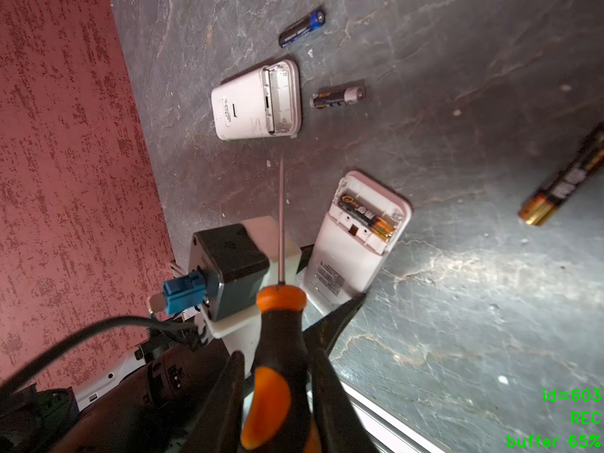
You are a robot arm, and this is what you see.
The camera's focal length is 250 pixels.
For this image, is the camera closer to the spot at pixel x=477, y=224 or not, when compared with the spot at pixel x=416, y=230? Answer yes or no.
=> yes
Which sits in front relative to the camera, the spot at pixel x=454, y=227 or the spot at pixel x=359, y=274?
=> the spot at pixel x=454, y=227
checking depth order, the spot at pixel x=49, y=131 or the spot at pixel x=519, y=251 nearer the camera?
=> the spot at pixel x=519, y=251
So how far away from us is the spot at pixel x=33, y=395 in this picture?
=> about 14.7 centimeters
